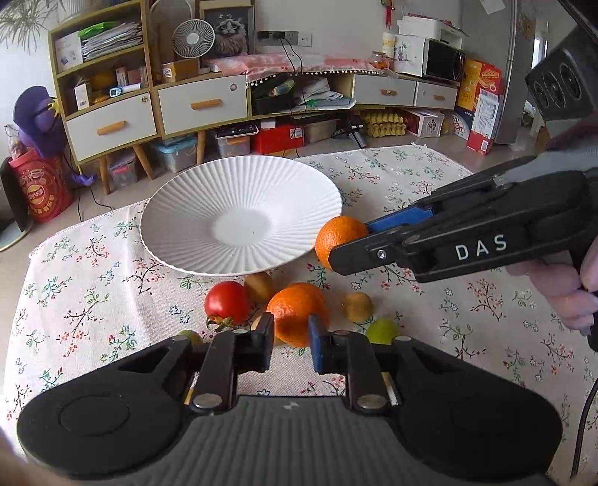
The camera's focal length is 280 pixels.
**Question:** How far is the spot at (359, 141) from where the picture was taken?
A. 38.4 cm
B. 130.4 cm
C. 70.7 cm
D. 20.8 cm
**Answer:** B

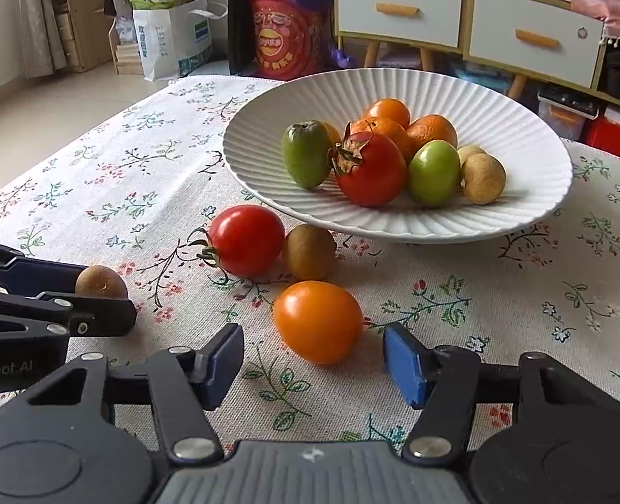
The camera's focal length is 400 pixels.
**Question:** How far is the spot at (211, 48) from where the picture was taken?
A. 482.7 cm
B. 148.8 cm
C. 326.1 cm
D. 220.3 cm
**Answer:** B

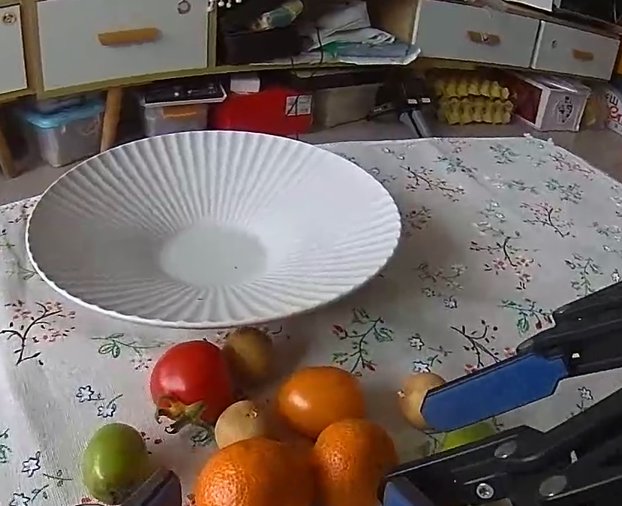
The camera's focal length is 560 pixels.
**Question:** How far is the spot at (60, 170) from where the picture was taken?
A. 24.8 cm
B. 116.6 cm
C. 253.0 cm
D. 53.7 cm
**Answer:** B

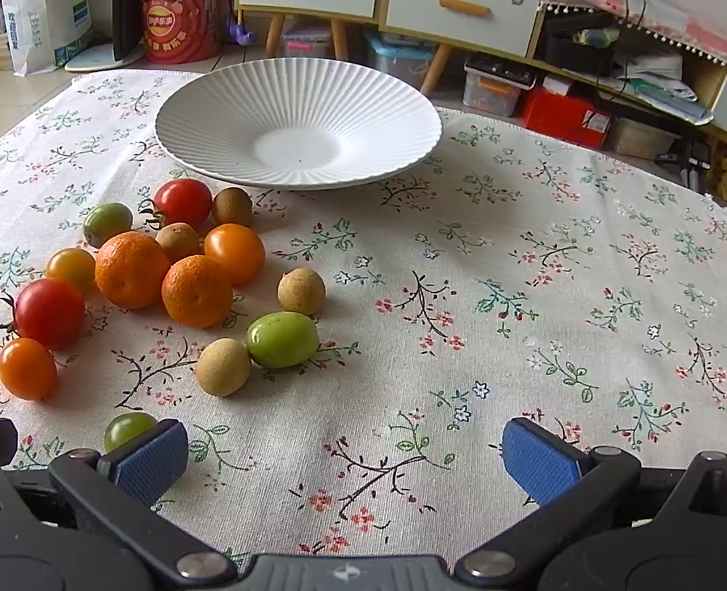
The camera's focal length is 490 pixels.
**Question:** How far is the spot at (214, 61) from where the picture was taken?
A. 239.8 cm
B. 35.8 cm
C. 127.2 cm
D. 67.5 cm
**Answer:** C

